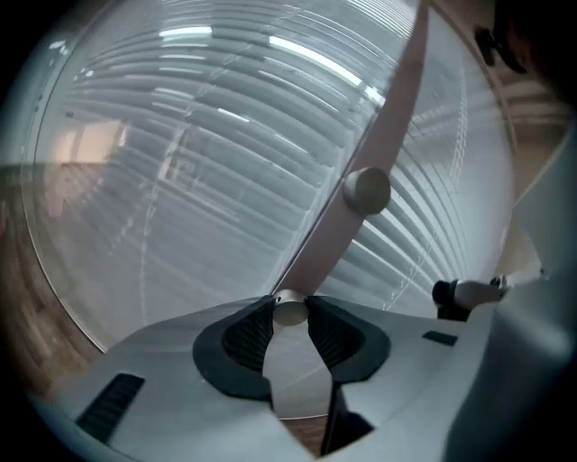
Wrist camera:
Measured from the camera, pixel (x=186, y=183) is 11.3 cm away.
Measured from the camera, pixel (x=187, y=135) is 10.0 cm away.
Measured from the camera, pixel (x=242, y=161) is 11.4 cm away.
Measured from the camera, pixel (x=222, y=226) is 12.7 cm away.
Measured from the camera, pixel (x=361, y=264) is 15.3 cm away.
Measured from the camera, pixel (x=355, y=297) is 16.8 cm away.
